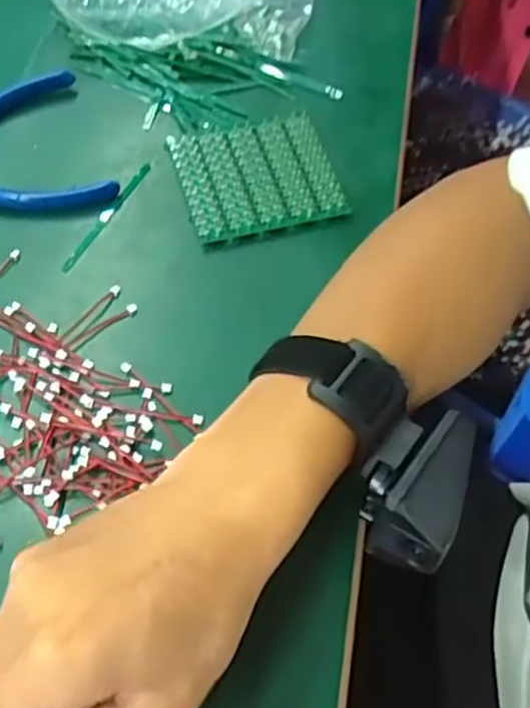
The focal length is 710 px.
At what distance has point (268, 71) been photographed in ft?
1.54

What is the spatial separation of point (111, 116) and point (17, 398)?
20.8 cm

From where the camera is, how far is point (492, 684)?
459mm

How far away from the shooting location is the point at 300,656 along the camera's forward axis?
0.29 m

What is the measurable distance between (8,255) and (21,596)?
0.726ft

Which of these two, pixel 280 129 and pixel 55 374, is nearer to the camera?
pixel 55 374

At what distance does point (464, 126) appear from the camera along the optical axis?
999 millimetres

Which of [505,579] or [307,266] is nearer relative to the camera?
[307,266]

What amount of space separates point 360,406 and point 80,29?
344 millimetres

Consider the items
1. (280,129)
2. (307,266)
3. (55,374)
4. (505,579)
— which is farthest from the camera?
(505,579)

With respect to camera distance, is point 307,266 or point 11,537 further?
point 307,266

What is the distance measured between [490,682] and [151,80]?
44.2 cm

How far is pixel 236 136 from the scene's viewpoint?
43.3cm

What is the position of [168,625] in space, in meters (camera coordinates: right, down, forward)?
(-0.030, 0.084, 0.220)

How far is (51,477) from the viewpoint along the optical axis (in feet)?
1.05

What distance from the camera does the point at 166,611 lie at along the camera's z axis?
221 mm

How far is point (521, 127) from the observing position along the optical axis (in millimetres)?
948

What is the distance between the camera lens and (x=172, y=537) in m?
0.24

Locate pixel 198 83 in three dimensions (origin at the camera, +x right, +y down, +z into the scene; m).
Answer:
(-0.044, -0.176, 0.458)

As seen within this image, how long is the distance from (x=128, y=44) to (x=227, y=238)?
0.546 feet

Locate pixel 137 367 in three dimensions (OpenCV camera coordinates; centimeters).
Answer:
(-6.5, 0.7, 35.3)

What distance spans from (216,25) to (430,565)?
35.8cm

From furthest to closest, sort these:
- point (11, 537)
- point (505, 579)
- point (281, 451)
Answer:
1. point (505, 579)
2. point (11, 537)
3. point (281, 451)
